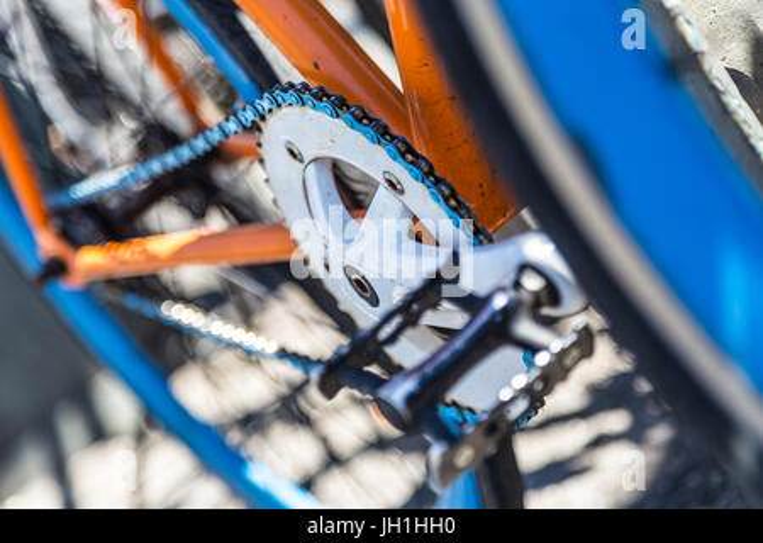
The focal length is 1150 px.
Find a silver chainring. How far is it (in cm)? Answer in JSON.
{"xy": [370, 233], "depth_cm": 57.5}
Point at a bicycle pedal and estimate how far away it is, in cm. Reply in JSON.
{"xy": [507, 409], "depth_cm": 45.9}
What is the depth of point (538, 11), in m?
0.375
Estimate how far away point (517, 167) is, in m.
0.379
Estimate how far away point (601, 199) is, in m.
0.373
